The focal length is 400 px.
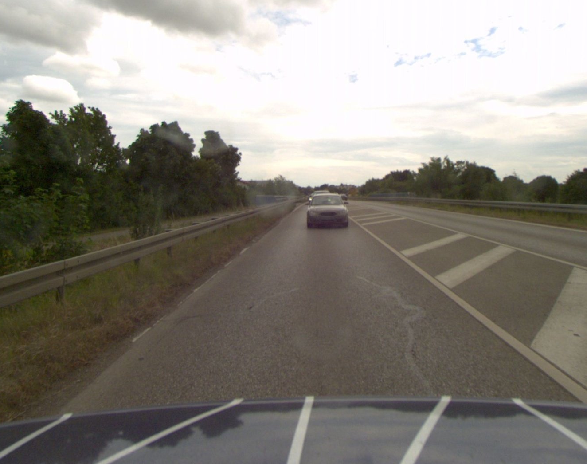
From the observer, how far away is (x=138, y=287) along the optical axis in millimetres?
6575

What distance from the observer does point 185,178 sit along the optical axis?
3219 centimetres

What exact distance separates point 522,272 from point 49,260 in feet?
31.0

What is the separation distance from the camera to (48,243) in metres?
8.05

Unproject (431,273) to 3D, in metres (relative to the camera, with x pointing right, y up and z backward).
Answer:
(2.67, -0.79, -7.78)

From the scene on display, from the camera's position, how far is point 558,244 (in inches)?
420

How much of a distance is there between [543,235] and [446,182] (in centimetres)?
2817

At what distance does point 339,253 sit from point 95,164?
21.2 metres

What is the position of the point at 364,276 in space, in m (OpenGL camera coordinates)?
(1.39, -0.84, -7.87)

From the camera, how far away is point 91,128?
26.3 m

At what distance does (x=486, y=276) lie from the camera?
729 cm

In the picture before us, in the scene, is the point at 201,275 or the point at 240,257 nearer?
the point at 201,275

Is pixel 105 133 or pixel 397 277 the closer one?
pixel 397 277

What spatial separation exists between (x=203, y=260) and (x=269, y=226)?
30.3 feet

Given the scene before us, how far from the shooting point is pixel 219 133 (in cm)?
3891

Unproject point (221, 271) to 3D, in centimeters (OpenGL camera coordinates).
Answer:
(-149, -81, -861)

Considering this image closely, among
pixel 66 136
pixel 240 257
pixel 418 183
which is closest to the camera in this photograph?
pixel 240 257

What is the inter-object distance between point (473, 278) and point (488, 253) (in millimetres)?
2891

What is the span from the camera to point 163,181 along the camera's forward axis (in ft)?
97.0

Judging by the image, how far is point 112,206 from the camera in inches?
970

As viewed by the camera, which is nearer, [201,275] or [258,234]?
[201,275]

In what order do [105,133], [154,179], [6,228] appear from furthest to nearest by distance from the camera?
[154,179], [105,133], [6,228]

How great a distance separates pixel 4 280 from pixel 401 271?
681 centimetres
